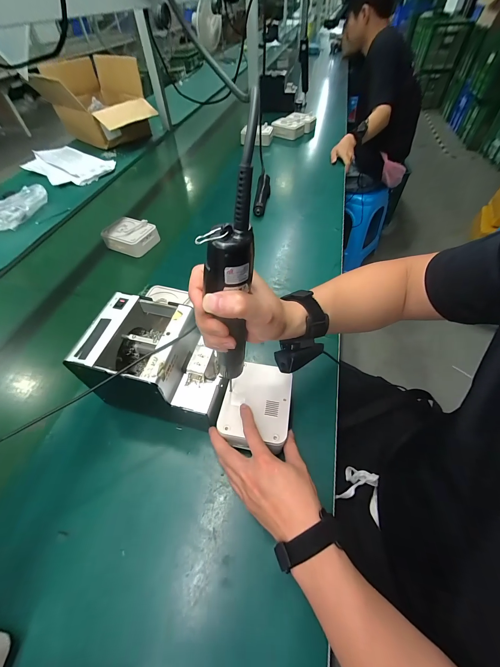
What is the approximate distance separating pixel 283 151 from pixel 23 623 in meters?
1.410

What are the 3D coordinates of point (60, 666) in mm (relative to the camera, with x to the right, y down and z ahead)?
(-197, 346, 273)

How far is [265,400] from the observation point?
1.290 feet

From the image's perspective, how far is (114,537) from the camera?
13.39 inches

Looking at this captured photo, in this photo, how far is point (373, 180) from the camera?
1359 millimetres

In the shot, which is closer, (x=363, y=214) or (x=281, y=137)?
(x=281, y=137)

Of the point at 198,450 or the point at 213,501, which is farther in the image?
the point at 198,450

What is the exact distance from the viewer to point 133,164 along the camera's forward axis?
3.449ft

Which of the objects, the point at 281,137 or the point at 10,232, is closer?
the point at 10,232

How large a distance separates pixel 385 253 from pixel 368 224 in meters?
0.573

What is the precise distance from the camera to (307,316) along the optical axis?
30.4cm

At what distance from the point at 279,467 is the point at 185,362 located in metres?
0.197

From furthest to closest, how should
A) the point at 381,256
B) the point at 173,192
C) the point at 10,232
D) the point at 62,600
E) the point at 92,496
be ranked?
1. the point at 381,256
2. the point at 173,192
3. the point at 10,232
4. the point at 92,496
5. the point at 62,600

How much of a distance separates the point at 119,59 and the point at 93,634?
176.0 cm

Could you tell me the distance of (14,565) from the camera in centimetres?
32.2

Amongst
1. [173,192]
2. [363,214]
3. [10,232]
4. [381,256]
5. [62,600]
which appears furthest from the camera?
[381,256]

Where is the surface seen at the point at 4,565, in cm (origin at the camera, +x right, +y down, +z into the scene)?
(-30.2, 28.6, 32.2)

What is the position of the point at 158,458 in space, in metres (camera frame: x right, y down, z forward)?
(-0.137, 0.189, 0.395)

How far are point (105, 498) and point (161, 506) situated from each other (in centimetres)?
7.9

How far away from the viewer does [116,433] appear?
41.2cm

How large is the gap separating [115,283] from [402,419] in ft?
2.413

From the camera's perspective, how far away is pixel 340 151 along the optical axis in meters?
0.995

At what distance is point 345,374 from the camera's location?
1.984 ft
